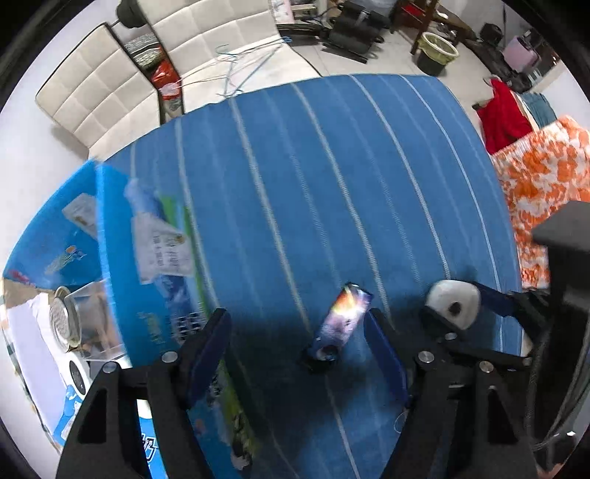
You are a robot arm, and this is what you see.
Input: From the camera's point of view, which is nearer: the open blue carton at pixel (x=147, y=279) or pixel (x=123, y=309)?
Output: pixel (x=123, y=309)
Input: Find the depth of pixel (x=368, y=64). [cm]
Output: ~96 cm
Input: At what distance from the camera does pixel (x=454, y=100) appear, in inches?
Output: ~7 in
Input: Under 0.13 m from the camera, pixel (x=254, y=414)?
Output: no
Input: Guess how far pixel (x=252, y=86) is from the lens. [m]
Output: ~0.52 m
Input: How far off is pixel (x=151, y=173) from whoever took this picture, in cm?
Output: ~19 cm
